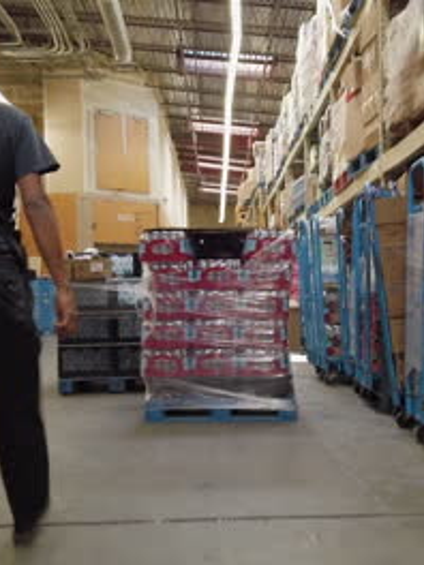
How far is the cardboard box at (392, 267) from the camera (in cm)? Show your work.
Edges: (392, 246), (392, 282)
Real size ≈ 25.2 cm
Size in the image = 282 - 246 = 36 px
Focal length ≈ 620 px
Depth = focal length × real size / size in the image = 620 × 25.2 / 36 = 434.0 cm
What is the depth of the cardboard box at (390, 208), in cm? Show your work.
Edges: (374, 210), (406, 210)
Real size ≈ 22.1 cm
Size in the image = 406 - 374 = 32 px
Depth = focal length × real size / size in the image = 620 × 22.1 / 32 = 428.2 cm
